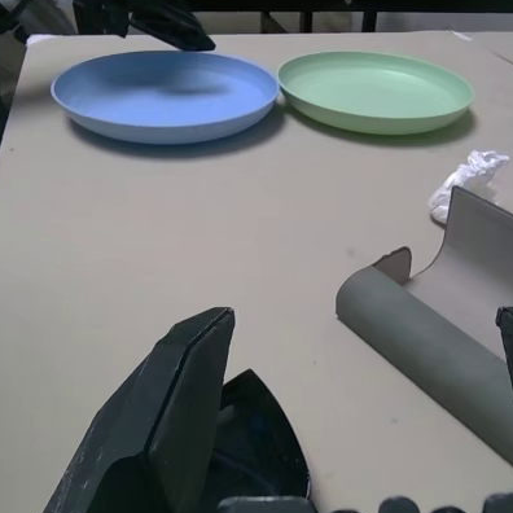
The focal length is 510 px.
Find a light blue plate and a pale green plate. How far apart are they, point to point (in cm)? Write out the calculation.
Light blue plate: at (148, 97), depth: about 47.1 cm
Pale green plate: at (355, 91), depth: about 52.7 cm
Difference in the image plane: about 19.9 cm
Depth difference = 52.7 - 47.1 = 5.6 cm
Straight-line distance = sqrt(difference in the image plane^2 + depth difference^2) = sqrt(19.9^2 + 5.6^2) = 20.7 cm
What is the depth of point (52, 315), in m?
0.247
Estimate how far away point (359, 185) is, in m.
0.377
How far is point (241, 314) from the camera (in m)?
0.260
